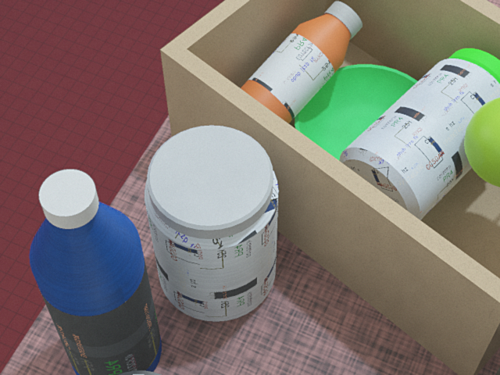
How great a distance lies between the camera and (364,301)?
695 mm

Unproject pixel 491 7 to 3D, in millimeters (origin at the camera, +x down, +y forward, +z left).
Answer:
(-134, 694, -179)

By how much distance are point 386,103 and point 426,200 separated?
15.8 cm

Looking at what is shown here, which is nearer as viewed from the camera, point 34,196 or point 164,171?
point 164,171

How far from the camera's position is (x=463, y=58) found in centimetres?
69.4

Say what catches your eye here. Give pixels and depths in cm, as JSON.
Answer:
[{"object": "jar", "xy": [213, 221], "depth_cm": 58.0}]

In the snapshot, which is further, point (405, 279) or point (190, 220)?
point (405, 279)

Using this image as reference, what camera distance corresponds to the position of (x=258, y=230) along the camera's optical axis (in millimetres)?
599

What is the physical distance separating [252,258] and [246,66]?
0.655 feet

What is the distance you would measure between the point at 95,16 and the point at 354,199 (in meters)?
1.44

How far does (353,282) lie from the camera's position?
0.69m

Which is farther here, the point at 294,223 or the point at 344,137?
the point at 344,137

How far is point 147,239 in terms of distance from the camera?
0.72 meters

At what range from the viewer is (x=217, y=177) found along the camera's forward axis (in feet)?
1.96

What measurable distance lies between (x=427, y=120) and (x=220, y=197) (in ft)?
0.54

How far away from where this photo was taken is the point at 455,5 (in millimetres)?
706

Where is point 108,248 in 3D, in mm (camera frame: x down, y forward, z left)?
(35, 528, 80)

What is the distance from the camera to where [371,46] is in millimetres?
814
